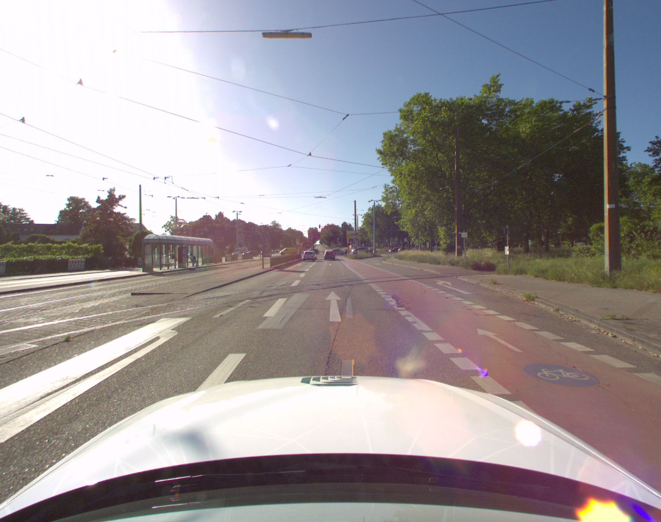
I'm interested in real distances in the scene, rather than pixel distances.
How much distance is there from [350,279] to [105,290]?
10616mm

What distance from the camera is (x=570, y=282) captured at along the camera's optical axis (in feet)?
39.9

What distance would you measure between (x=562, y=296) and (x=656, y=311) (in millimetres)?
2404

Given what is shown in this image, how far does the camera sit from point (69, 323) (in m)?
7.24

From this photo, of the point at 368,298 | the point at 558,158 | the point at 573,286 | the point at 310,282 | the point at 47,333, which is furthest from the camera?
the point at 558,158

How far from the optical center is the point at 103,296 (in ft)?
39.2

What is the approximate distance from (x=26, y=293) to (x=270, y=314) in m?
11.7

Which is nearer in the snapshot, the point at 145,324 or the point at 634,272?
the point at 145,324

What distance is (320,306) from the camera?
9.03 metres

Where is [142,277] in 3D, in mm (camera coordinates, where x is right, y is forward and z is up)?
(-11845, 21195, -1021)

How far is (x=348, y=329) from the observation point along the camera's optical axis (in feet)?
21.7

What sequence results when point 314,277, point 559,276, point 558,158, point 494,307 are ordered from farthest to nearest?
point 558,158, point 314,277, point 559,276, point 494,307

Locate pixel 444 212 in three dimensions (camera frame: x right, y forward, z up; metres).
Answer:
(10.82, 32.43, 4.63)

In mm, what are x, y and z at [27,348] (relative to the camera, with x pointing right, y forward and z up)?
(-4868, 5432, -1385)

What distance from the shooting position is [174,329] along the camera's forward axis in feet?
22.1

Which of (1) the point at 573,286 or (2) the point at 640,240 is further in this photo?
(2) the point at 640,240

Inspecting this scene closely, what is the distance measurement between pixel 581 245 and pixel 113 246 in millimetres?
50944

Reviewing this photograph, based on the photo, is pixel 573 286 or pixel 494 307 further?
pixel 573 286

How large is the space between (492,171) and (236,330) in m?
28.0

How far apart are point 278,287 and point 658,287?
11606mm

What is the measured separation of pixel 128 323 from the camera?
7294 mm

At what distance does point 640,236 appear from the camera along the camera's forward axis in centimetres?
1579

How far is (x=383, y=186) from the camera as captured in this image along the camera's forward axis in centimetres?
3831
